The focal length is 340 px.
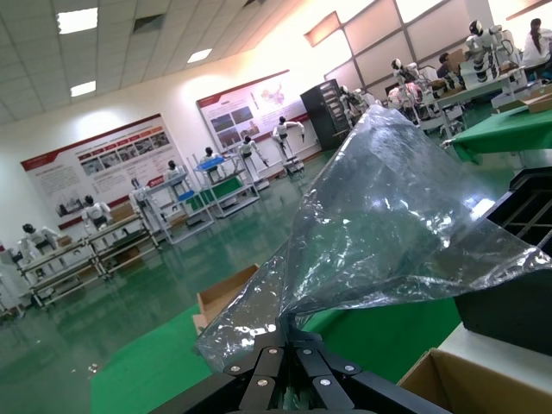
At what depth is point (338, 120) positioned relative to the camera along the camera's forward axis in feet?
27.282

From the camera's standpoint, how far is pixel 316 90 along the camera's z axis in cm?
833.5

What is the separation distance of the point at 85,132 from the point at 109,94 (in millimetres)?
1011

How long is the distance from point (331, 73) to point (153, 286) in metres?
6.890

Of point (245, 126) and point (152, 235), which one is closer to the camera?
point (152, 235)

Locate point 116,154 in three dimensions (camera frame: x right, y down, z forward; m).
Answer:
(-3.539, -1.141, 7.563)

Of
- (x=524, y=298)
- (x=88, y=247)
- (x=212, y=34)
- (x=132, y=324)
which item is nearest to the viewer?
(x=524, y=298)

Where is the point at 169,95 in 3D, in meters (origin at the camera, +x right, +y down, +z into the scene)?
(-2.498, -2.646, 8.087)

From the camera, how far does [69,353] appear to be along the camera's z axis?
3.781 m

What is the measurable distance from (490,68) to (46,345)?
6.443 meters

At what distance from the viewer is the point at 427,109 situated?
5.755 m

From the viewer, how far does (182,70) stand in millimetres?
8195

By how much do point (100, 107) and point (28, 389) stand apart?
594.4cm

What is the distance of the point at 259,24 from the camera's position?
759.5 cm

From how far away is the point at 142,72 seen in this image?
735.6cm

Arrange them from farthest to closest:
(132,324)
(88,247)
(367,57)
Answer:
(367,57)
(88,247)
(132,324)

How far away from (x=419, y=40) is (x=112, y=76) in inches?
251.25

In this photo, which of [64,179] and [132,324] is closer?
[132,324]

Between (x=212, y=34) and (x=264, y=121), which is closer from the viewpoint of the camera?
(x=212, y=34)

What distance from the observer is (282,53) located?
9.015 meters

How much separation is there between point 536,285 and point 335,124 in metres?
8.215

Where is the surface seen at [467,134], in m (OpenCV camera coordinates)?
(1.093, -0.402, 1.889)

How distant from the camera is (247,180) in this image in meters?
8.059
